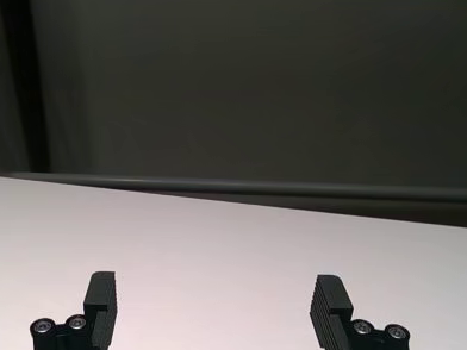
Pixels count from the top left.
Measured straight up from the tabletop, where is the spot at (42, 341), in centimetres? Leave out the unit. 11.9
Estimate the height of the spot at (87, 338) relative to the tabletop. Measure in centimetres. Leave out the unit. 11.8
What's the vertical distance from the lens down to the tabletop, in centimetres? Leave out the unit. 21.9
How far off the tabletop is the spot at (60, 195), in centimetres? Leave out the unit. 0.0
